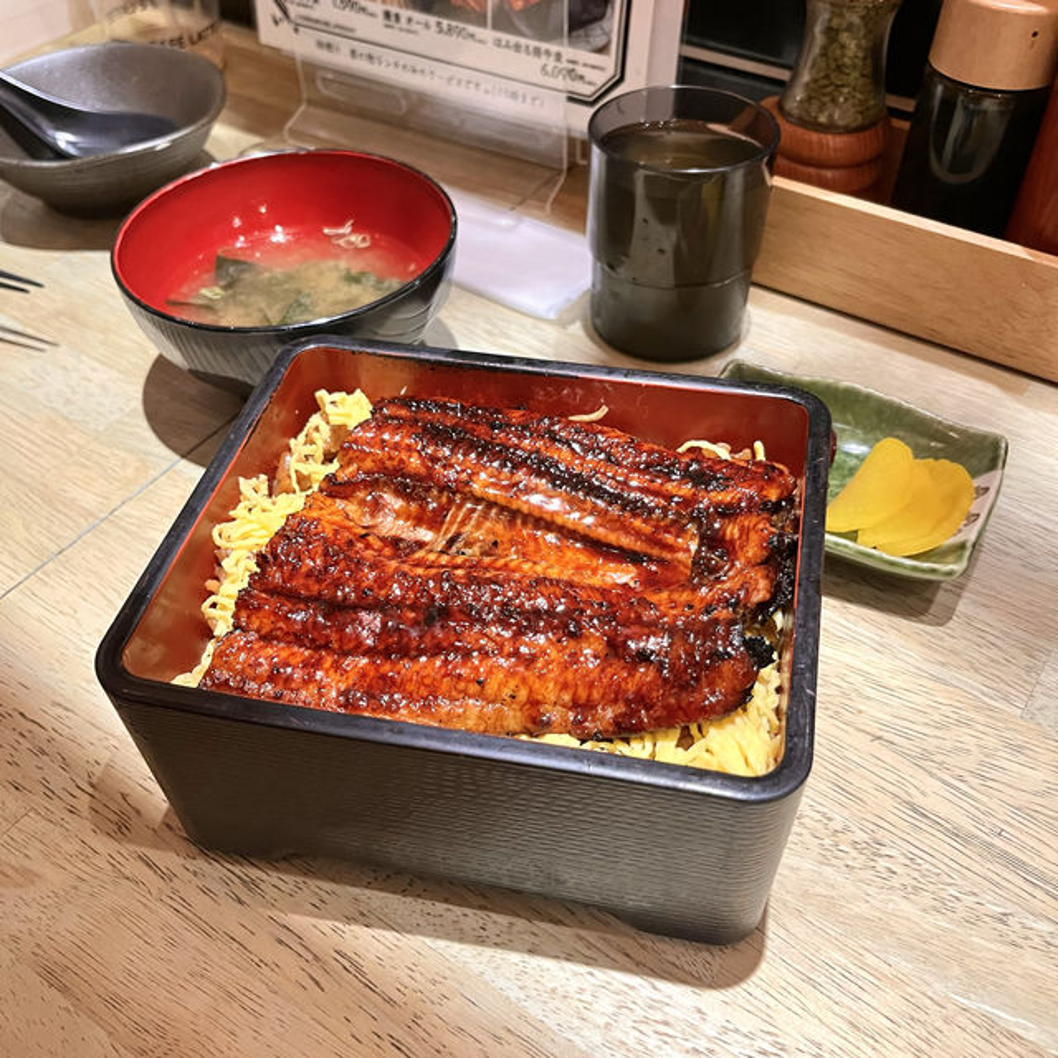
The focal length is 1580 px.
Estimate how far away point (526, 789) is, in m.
0.347
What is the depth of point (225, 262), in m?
0.519
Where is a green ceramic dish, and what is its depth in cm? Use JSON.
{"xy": [923, 440], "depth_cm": 47.5}
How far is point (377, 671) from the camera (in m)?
0.375
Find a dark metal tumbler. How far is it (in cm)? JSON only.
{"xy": [675, 219], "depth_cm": 47.5}
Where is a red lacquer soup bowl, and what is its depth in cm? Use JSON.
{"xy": [293, 240], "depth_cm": 53.1}
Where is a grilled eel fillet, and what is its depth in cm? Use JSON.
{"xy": [514, 577], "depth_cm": 38.6}
